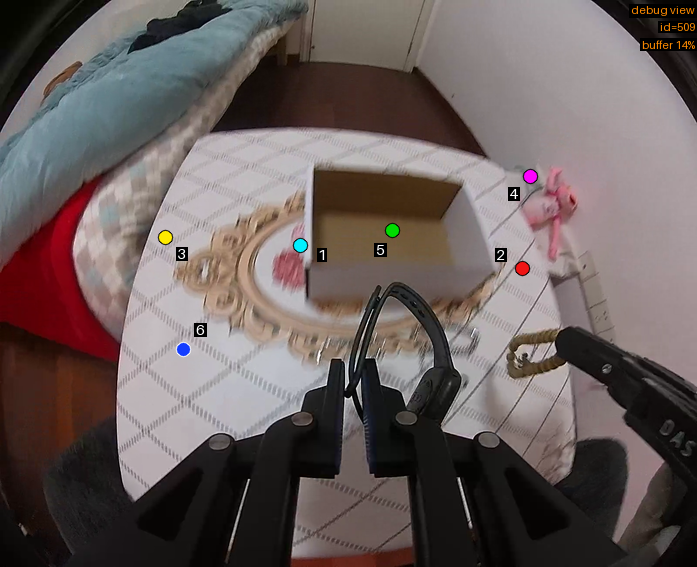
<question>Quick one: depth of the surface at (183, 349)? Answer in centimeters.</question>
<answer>22.2</answer>
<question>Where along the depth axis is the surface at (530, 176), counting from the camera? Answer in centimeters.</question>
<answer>75.4</answer>
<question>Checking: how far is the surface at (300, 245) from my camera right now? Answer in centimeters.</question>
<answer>28.7</answer>
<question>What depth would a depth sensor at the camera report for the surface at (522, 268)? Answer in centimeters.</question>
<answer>32.7</answer>
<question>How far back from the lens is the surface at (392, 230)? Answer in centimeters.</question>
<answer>31.0</answer>
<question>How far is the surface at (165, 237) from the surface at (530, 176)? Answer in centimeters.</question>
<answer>108.6</answer>
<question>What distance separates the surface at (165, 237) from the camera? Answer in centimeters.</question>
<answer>26.5</answer>
